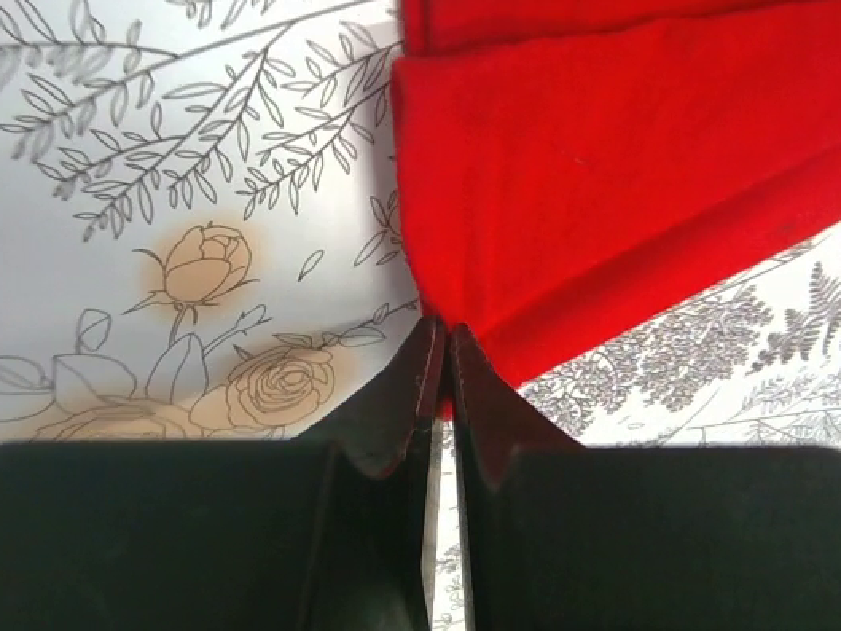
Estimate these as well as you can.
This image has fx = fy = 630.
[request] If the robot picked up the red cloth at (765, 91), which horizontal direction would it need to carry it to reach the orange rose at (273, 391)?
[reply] left
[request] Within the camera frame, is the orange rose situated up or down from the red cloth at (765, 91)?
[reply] down
